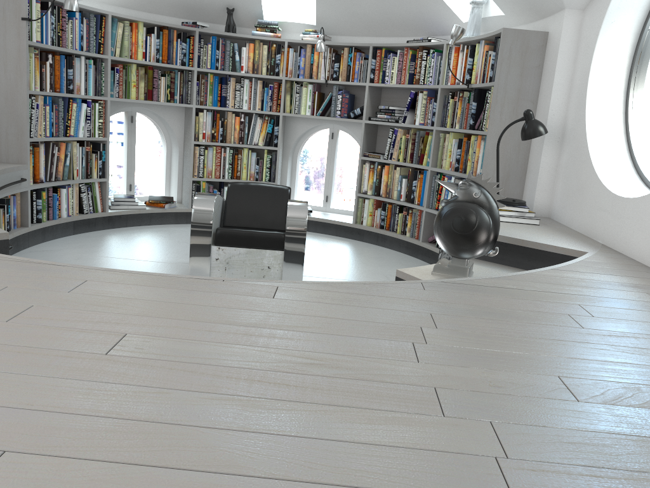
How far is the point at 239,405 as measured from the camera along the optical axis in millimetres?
1158

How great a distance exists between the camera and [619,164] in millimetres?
3574

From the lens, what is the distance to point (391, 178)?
5783 millimetres

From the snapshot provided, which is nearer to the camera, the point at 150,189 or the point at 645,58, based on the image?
the point at 645,58

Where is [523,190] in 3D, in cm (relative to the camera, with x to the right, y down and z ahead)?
(157, -29, 446)

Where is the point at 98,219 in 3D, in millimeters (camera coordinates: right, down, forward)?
(-2201, -74, 5472)

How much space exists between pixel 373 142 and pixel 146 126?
19.9 meters

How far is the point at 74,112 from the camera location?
16.6 ft

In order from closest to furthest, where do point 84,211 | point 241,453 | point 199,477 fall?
1. point 199,477
2. point 241,453
3. point 84,211

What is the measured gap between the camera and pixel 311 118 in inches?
254

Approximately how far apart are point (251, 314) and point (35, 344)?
0.58 meters

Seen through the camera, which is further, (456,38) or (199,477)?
(456,38)

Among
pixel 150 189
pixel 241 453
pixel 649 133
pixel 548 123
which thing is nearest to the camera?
pixel 241 453

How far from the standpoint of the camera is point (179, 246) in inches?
204

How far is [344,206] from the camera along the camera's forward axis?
30.4 meters

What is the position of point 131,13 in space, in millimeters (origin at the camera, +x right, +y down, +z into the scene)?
(-1963, -2165, 5696)

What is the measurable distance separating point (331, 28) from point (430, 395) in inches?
217

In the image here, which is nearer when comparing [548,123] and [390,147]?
[548,123]

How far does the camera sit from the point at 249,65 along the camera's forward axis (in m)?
6.03

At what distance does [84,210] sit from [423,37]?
3768mm

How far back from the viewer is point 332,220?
621 cm

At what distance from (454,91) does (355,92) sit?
4.31 ft

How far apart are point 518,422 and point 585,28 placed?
351 cm
